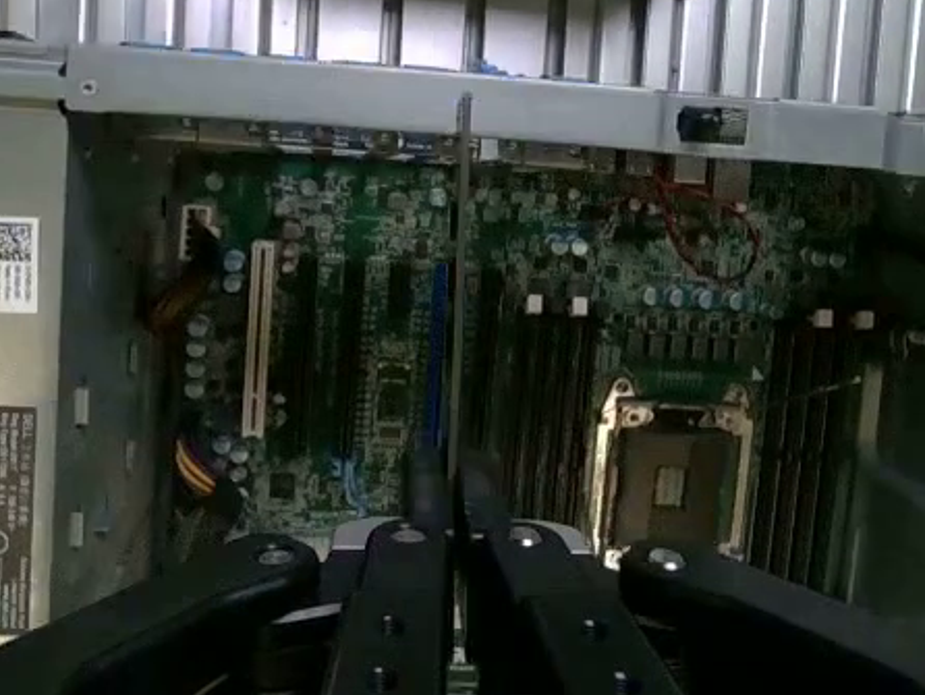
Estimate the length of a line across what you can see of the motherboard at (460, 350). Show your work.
Physical span ~ 27.5 cm
Endpoints: (181, 350), (770, 350)
Span in the image = 770 - 181 = 589 px
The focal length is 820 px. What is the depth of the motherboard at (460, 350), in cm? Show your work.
Distance = focal length * physical span / span in the image = 820 * 27.5 / 589 = 38.3 cm
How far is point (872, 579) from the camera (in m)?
0.386
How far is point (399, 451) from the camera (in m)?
0.378
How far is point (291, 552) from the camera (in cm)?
10.3
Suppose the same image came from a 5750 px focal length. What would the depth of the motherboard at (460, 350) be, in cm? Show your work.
Distance = focal length * physical span / span in the image = 5750 * 27.5 / 589 = 268.5 cm
